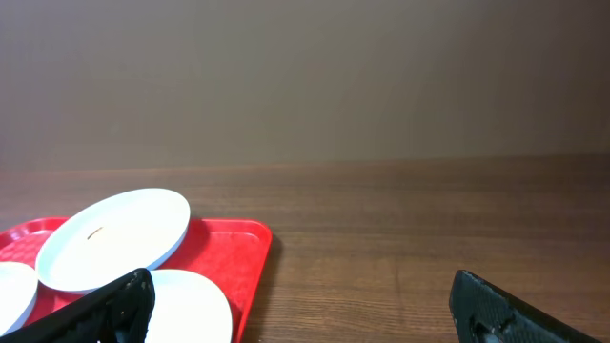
From the viewpoint of this photo, the plates seen at [113, 236] are 0.43 m away.
The actual distance between point [142, 31] and the plates seen at [113, 236] is close to 0.36 m.
The scene depth at point [345, 269] is 0.35 m.
As for point [287, 49] and point [140, 313], the farther away is point [287, 49].
Measured in 3D, the distance from point [287, 49] to point [82, 225] is 0.42 m.
